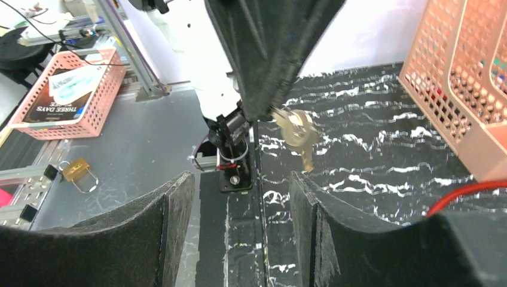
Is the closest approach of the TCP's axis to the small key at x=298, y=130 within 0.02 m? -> No
